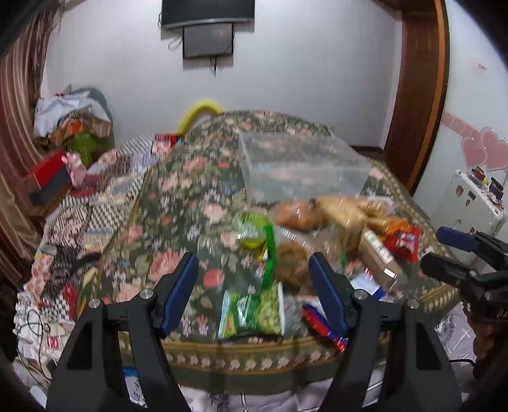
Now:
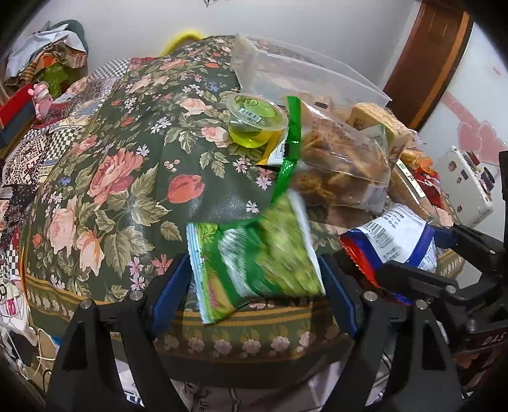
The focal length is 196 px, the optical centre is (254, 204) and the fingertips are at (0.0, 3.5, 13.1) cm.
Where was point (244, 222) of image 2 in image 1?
[249, 294]
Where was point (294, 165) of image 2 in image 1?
[274, 263]
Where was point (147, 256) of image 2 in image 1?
[193, 316]
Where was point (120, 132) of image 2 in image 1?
[163, 231]
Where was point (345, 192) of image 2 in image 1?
[306, 279]
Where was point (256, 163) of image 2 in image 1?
[257, 257]
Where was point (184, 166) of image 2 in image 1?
[211, 264]
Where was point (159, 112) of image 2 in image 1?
[190, 220]
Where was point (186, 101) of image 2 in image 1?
[208, 207]
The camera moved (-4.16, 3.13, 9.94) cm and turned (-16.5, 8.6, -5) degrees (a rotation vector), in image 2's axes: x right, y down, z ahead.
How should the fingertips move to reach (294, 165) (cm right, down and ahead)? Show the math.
In image 1: (274, 263)
Lens distortion: small
Without the rotation = (274, 263) rotated by (16.5, -8.6, 5) degrees = (242, 205)
Disparity in x = 242 - 294 = -52 px
Pixels from centre = 242 - 254 = -12 px
Depth = (focal length × move right - pixels from centre × move ahead) / disparity = (196 × (-4.16) - (-12) × 9.94) / (-52) = (-815.36 - (-119.28)) / (-52) = -696.08 / (-52) = 13.4 cm
Right of the camera = (x - centre x) × depth / focal length = (294 - 254) × 13.4 / 196 = 2.7 cm
Down from the camera = (y - centre y) × depth / focal length = (165 - 204) × 13.4 / 196 = -2.7 cm
Offset = (right, down, depth) - fingertips = (2.7, -2.7, 13.4) - (0.0, 3.5, 13.1) = (2.7, -6.2, 0.3) cm
Between the fingers? no
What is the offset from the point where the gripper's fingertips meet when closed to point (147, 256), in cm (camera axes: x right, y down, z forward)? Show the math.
In image 1: (193, 316)
Lens distortion: too large to triangulate
Depth ≈ 11.3 cm
Right of the camera ≈ -7.2 cm
Down from the camera ≈ 3.5 cm
Offset = (right, down, depth) - fingertips = (-7.2, 3.5, 11.3) - (0.0, 3.5, 13.1) = (-7.2, 0.0, -1.8) cm
Between the fingers? no
